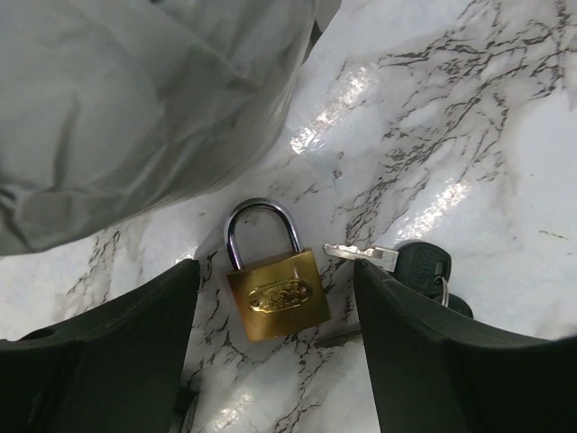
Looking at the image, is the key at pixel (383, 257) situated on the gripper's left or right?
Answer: Right.
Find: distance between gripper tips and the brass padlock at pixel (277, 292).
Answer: 12 millimetres.
